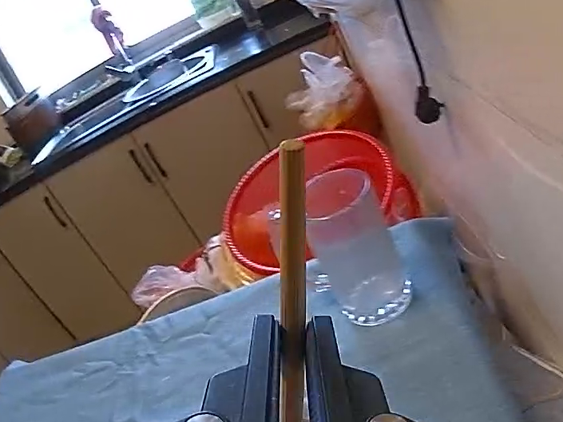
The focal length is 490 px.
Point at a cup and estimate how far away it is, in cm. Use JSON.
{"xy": [348, 235], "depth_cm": 44.9}
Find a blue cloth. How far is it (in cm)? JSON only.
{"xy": [86, 404], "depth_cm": 56.9}
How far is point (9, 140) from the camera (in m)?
1.954
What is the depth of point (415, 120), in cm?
87.2
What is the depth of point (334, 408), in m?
0.087
